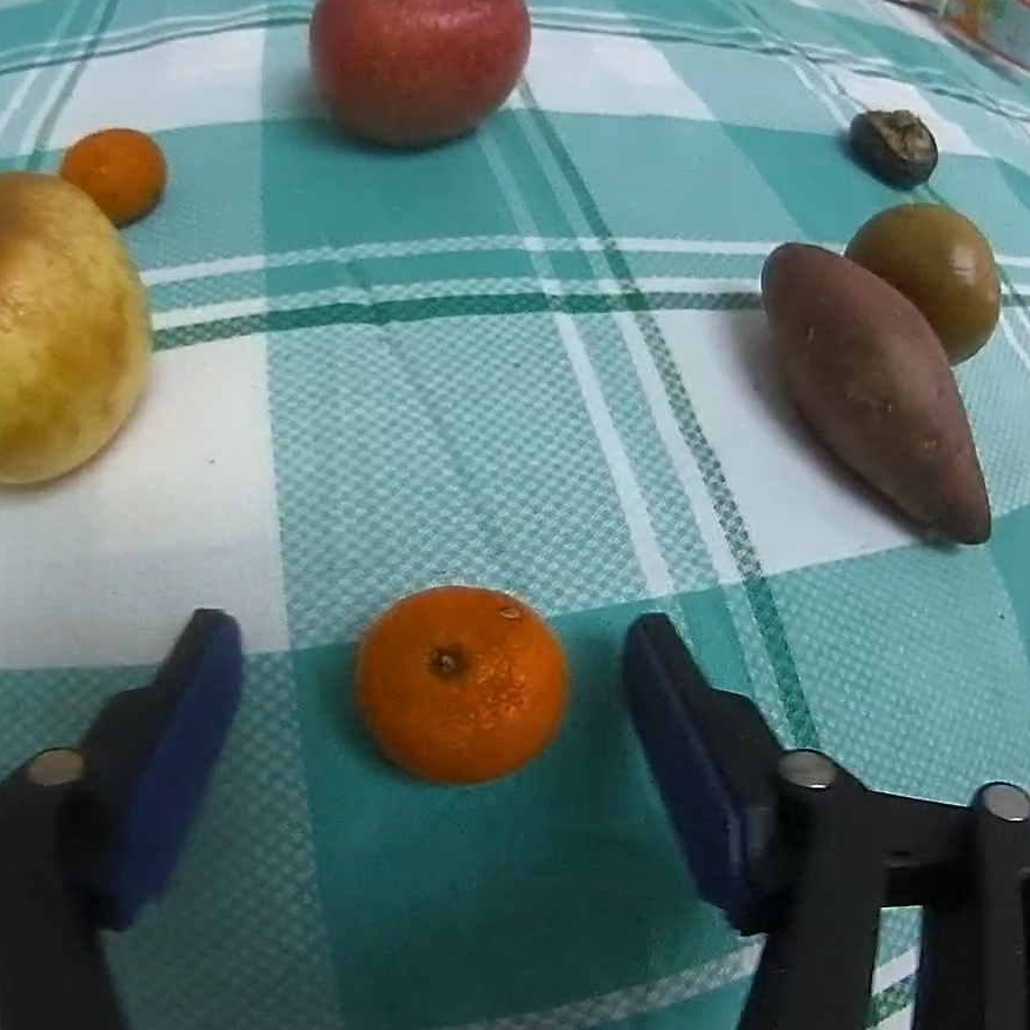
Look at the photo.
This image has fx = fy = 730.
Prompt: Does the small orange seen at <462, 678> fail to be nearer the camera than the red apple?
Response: no

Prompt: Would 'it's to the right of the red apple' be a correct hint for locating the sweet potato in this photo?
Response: yes

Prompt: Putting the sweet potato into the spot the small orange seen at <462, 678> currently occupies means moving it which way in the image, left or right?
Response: left

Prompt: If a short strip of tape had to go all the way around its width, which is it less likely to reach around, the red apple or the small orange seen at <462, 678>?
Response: the red apple

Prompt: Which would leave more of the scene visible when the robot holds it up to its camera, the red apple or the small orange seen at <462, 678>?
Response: the small orange

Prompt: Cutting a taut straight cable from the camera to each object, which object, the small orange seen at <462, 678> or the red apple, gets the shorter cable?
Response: the small orange

